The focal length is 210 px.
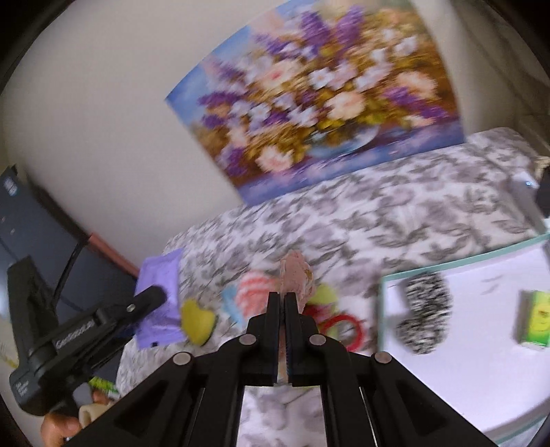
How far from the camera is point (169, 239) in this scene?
2.818 ft

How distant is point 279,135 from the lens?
42.0 centimetres

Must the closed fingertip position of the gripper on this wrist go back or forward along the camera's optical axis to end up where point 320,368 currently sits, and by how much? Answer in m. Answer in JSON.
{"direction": "back", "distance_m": 0.061}

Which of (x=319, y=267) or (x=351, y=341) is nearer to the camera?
(x=351, y=341)

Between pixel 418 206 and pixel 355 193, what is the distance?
0.134 meters

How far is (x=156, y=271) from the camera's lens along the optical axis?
173 millimetres

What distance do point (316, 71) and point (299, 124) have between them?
0.406 feet

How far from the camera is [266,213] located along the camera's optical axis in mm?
526

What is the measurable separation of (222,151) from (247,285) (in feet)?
1.129

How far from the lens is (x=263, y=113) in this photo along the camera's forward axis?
388 mm

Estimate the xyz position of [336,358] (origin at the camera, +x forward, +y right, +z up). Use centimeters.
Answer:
(6.6, 2.1, -4.2)

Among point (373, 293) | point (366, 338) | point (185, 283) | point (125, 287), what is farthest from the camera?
point (125, 287)

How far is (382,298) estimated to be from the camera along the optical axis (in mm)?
225

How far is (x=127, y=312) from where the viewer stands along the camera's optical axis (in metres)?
0.125

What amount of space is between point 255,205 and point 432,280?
0.483 m

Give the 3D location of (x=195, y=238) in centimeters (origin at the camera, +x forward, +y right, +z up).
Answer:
(68.9, -28.6, 1.2)

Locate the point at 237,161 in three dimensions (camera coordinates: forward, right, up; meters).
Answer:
(0.496, -0.104, 0.202)

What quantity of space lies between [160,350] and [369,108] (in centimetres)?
74.9

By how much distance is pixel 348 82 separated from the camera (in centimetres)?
29.7

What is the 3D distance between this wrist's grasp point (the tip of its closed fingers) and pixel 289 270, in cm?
2.0

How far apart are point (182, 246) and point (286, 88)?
0.621 meters

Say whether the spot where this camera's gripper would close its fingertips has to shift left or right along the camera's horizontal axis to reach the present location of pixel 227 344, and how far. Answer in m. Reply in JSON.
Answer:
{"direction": "left", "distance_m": 0.022}

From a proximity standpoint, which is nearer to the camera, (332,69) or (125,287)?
(332,69)

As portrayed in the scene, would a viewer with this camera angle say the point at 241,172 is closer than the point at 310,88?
No

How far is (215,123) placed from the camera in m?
0.425

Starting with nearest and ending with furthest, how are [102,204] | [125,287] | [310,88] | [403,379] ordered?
[403,379], [310,88], [102,204], [125,287]

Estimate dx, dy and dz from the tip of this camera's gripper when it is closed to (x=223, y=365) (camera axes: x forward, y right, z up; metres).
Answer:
(-0.066, -0.021, -0.007)
